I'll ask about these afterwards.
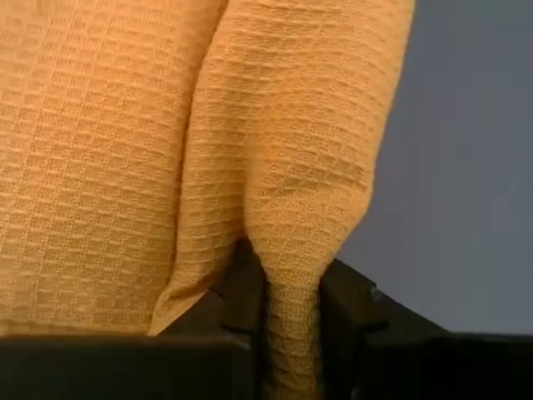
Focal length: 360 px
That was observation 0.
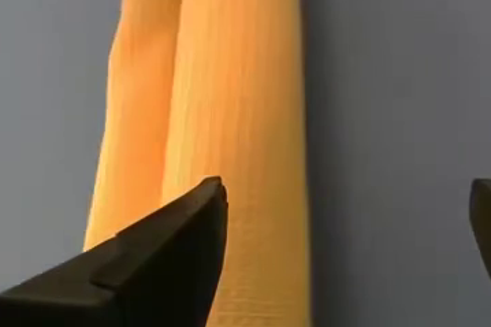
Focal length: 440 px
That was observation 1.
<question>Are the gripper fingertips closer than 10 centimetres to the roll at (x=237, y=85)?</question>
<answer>Yep</answer>
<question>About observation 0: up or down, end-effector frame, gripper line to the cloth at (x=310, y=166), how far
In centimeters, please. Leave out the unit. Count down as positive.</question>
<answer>-3</answer>
